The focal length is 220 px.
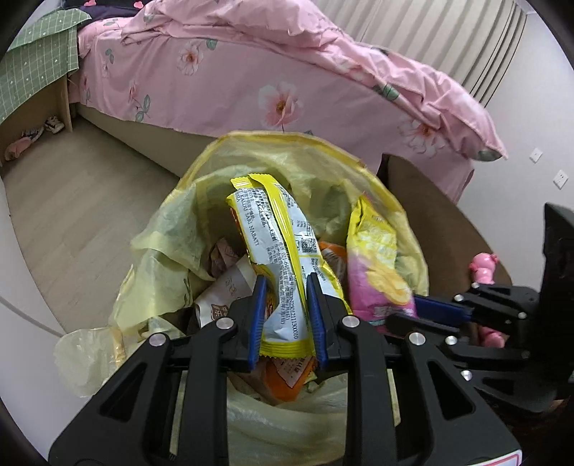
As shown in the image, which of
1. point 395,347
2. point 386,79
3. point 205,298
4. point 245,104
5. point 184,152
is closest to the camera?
point 395,347

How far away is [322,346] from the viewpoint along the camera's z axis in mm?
69

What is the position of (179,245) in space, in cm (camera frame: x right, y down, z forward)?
(-6.7, 1.1, 13.0)

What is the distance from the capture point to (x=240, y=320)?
82mm

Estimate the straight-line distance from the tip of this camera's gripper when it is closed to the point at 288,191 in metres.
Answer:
0.09

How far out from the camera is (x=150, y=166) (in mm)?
784

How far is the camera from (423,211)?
0.22m

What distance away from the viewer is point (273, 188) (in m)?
0.14

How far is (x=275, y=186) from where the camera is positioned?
139 millimetres

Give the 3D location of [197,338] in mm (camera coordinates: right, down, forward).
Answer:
(-31, 39, 67)

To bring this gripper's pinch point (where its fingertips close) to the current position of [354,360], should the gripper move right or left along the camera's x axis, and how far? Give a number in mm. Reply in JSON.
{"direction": "right", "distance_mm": 23}

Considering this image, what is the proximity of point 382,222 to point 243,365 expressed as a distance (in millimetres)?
162

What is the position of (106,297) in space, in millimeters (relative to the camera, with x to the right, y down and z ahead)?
(-521, 201, 464)

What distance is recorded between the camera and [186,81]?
476 millimetres

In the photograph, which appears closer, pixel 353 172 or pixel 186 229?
pixel 186 229

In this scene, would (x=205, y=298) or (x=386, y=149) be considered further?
(x=386, y=149)

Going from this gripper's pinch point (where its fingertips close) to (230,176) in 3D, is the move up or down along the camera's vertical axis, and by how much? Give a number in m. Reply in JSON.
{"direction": "up", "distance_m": 0.073}

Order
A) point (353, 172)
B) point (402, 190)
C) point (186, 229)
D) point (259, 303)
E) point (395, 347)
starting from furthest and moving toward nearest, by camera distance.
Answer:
point (402, 190), point (353, 172), point (186, 229), point (259, 303), point (395, 347)

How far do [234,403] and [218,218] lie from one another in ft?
0.48

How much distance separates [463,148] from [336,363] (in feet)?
1.63

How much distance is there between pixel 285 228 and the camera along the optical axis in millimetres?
126

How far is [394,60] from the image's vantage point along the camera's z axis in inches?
13.16

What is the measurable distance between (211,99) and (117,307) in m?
0.56

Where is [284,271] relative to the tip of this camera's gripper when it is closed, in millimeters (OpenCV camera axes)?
(0, -12, -16)

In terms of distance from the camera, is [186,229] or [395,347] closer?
[395,347]

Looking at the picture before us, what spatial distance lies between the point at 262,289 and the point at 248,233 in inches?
1.38

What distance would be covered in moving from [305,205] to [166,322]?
0.15m
